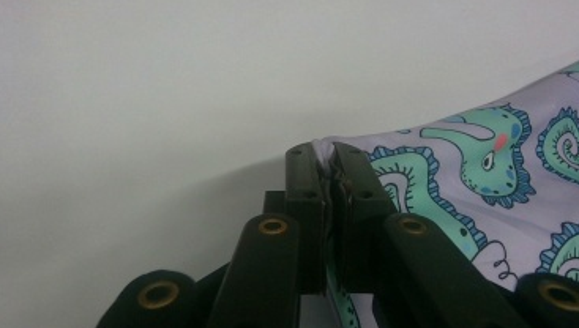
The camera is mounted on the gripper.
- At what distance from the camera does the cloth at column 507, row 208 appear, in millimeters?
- 136 mm.
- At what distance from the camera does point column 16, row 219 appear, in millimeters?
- 123 mm.
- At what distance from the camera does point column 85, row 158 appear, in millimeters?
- 137 mm.
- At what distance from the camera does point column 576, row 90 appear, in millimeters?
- 180 mm.
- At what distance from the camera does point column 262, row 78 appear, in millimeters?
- 171 mm.
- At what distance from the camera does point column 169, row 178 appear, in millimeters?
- 139 mm.
